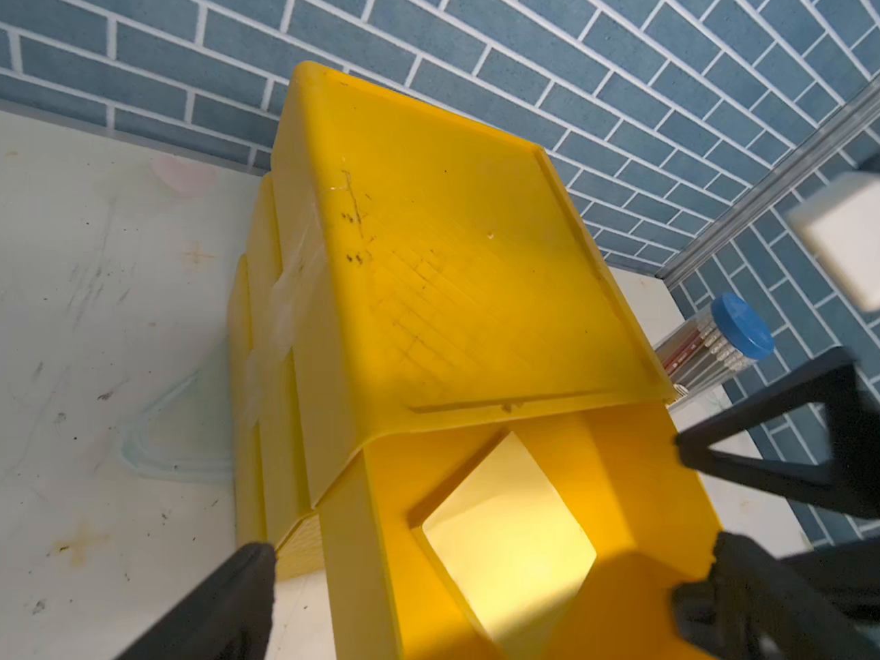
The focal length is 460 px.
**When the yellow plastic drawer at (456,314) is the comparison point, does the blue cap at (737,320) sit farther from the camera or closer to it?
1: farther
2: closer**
1: farther

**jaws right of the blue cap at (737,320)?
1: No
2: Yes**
1: No

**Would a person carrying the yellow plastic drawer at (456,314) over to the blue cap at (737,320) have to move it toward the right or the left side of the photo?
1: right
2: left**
1: right

